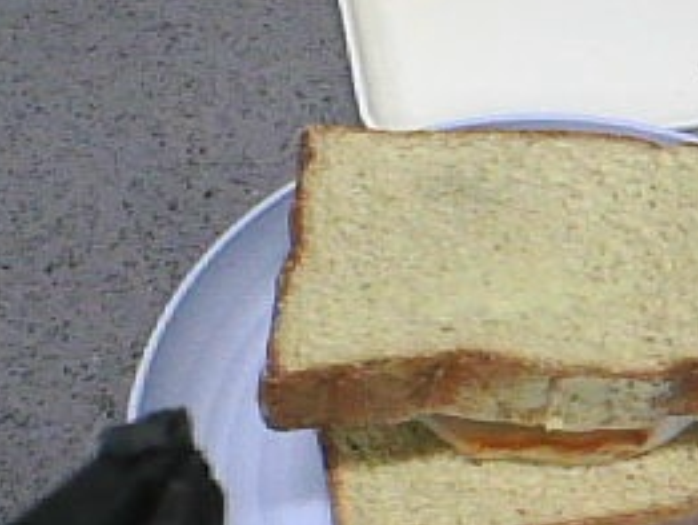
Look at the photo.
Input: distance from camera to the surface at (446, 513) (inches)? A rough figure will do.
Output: Depth: 13 in.
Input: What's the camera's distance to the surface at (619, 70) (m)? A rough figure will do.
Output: That's 0.48 m.
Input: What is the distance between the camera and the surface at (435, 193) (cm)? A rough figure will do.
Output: 37 cm.
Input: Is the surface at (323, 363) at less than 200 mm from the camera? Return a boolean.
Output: False
